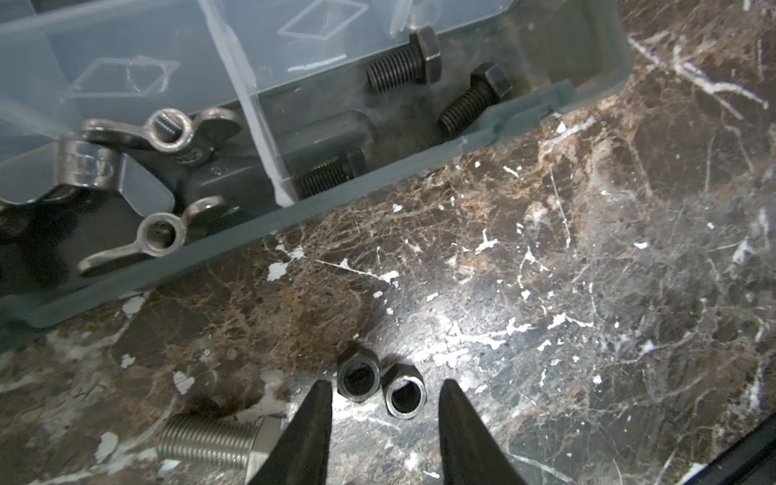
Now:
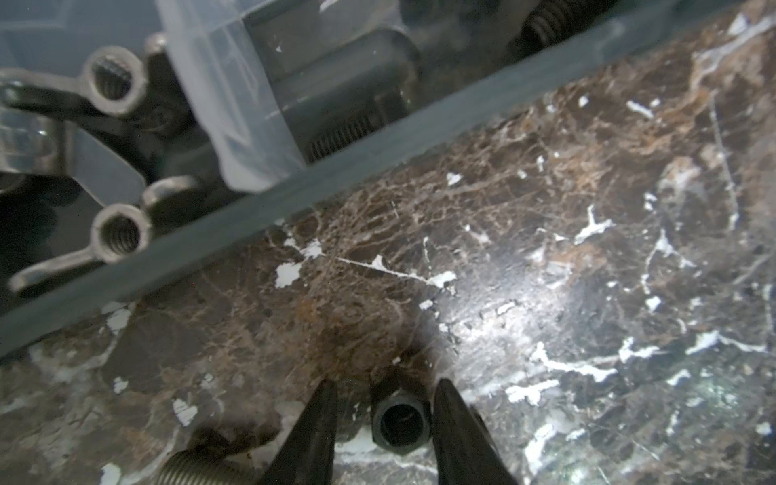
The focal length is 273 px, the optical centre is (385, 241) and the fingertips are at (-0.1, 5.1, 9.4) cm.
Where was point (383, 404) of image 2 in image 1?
[346, 363]
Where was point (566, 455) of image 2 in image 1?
[475, 405]
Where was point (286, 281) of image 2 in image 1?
[276, 276]
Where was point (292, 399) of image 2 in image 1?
[274, 368]
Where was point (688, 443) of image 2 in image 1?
[553, 391]
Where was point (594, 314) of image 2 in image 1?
[489, 301]
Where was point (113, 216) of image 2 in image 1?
[157, 220]
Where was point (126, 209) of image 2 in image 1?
[168, 216]
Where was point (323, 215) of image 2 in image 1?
[306, 228]
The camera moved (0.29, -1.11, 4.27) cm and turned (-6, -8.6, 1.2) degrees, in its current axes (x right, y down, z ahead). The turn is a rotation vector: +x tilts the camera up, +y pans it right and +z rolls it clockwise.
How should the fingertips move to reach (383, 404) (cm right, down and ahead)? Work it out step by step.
Match in image 1: (346, 363)
Lens distortion: small
Corrected for the turn = (346, 363) rotated by (6, 8.6, -1.2) degrees = (390, 329)
Parallax in y = 329 − 404 = -75 px
Pixels from centre = 329 − 241 = 88 px
Depth = (focal length × move down − pixels from centre × move ahead) / parallax = (273 × (-1.11) − 88 × 4.27) / (-75) = (-303.03 − 375.76) / (-75) = -678.79 / (-75) = 9.1 cm
Right of the camera ≈ 0.0 cm
Down from the camera ≈ 5.0 cm
Offset = (right, down, depth) − fingertips = (0.0, 5.0, 9.1) − (-0.1, 5.1, 9.4) = (0.1, -0.1, -0.3) cm
Between the fingers? yes
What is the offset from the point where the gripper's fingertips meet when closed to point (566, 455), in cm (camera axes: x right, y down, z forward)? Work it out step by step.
Match in image 1: (475, 405)
Lens distortion: small
Corrected for the turn = (475, 405) rotated by (6, 8.6, -1.2) degrees = (520, 375)
Parallax in y = 375 − 455 = -80 px
Pixels from centre = 375 − 241 = 134 px
Depth = (focal length × move down − pixels from centre × move ahead) / parallax = (273 × (-1.11) − 134 × 4.27) / (-80) = (-303.03 − 572.18) / (-80) = -875.21 / (-80) = 10.9 cm
Right of the camera ≈ 7.3 cm
Down from the camera ≈ 8.0 cm
Offset = (right, down, depth) − fingertips = (7.3, 8.0, 10.9) − (-0.1, 5.1, 9.4) = (7.4, 2.9, 1.5) cm
Between the fingers? no
